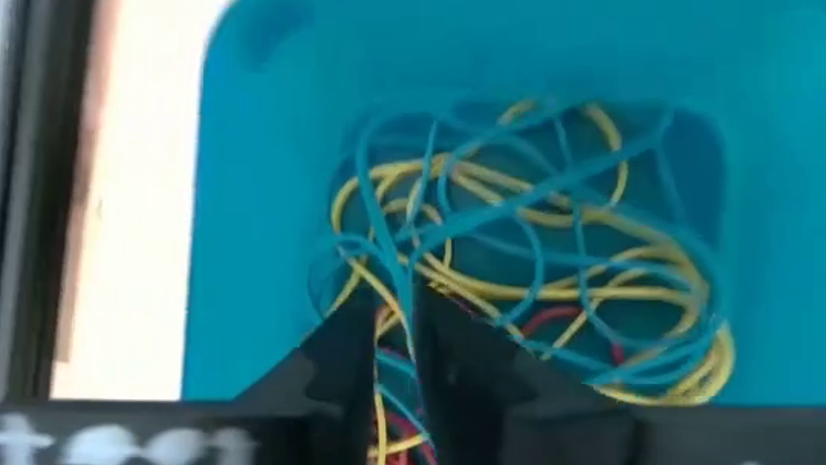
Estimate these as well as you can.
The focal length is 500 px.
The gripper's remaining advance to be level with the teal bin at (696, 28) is 0.5 centimeters.
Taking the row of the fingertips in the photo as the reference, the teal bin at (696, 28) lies above it.
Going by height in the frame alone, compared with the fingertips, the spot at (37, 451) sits lower.
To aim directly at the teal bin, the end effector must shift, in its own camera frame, up.
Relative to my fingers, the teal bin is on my right.
